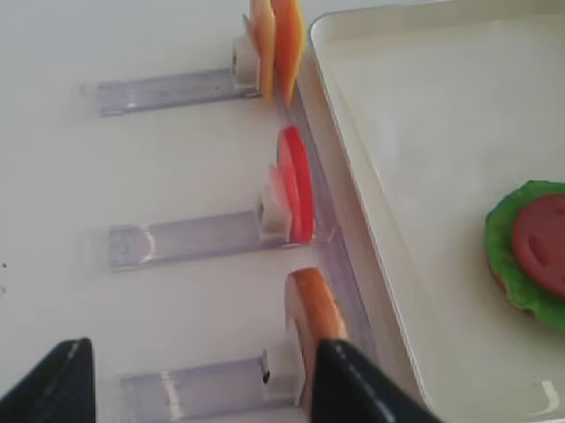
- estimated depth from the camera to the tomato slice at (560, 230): 42 centimeters
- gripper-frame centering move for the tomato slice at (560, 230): 24 centimeters right / 9 centimeters down
